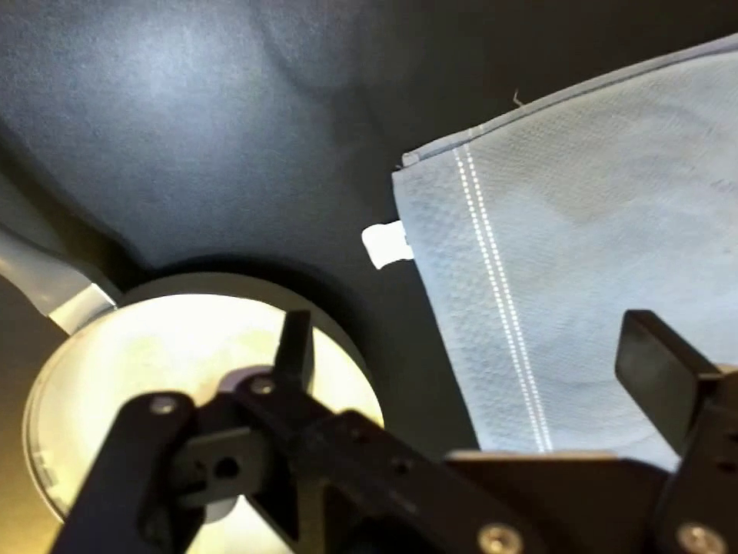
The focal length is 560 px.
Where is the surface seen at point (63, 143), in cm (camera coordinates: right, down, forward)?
(-22.3, -9.7, 41.0)

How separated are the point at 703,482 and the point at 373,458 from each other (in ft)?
0.156

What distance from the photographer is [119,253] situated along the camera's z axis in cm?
44.3

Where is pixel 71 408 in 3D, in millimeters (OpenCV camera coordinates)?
(-243, 107, 457)

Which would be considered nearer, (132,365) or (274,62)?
(274,62)

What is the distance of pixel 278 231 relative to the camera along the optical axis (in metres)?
0.450

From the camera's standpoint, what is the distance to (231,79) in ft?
1.327

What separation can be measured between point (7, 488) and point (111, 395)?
15.6 cm

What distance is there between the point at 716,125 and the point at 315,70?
0.313m

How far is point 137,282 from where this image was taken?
0.454m

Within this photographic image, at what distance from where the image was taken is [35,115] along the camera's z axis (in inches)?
15.79

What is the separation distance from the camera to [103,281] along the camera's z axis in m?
0.391

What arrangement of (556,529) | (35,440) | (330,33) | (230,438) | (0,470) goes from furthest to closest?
(0,470), (35,440), (330,33), (230,438), (556,529)

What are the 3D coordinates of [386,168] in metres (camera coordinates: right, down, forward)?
(0.013, -0.084, 0.438)

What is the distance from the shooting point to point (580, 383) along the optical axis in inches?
20.75

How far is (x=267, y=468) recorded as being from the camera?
117 millimetres

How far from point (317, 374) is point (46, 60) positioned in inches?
12.17

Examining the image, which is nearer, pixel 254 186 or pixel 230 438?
pixel 230 438

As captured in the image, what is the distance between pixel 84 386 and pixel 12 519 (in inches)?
7.66

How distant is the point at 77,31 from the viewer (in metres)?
0.385

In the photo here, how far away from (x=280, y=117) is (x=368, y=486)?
0.373 m

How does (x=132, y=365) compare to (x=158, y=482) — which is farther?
(x=132, y=365)

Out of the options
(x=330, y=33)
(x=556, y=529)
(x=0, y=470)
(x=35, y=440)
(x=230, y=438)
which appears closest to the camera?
(x=556, y=529)
